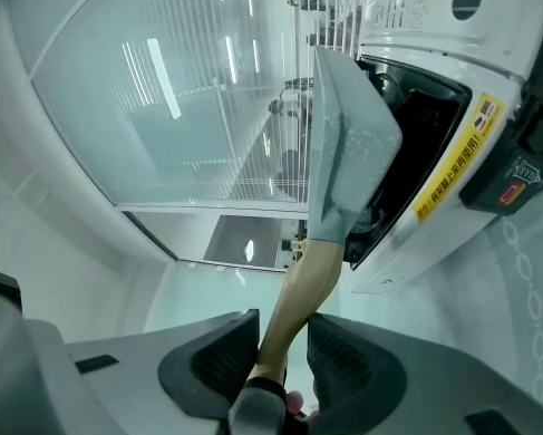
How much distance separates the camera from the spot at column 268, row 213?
The spot at column 268, row 213 sits about 0.865 m away.
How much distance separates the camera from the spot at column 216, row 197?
The spot at column 216, row 197 sits about 0.876 m away.
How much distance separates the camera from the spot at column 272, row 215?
The spot at column 272, row 215 sits about 0.869 m away.
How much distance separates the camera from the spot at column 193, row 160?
The spot at column 193, row 160 sits about 0.712 m away.
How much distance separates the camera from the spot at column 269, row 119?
The spot at column 269, row 119 sits about 0.541 m away.
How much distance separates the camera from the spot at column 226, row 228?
The spot at column 226, row 228 sits about 2.341 m away.
